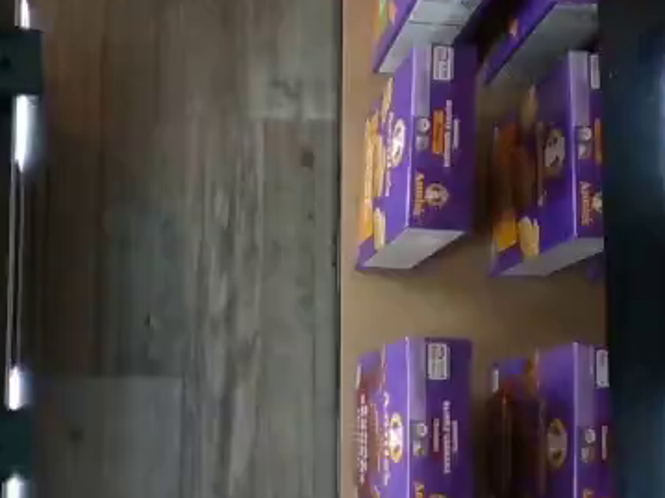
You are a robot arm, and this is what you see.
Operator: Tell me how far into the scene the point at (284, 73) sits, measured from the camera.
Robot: The depth is 1.082 metres.
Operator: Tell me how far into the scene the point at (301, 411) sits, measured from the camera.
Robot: The depth is 1.026 metres.
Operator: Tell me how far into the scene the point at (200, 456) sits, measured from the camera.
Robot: The depth is 1.006 metres.
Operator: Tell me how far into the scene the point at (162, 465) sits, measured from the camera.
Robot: The depth is 0.998 metres.
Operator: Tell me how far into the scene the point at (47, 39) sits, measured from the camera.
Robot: The depth is 1.054 metres.
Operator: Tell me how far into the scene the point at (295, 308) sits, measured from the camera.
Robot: The depth is 1.043 metres.
